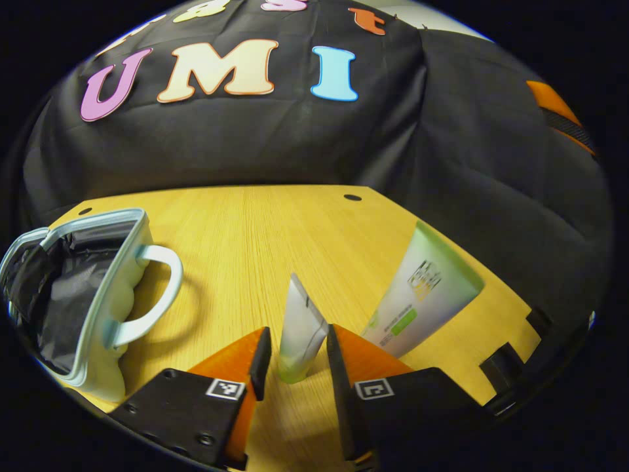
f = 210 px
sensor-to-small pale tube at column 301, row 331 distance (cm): 10.5
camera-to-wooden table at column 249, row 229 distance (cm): 35.4
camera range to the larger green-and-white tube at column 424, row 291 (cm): 8.6
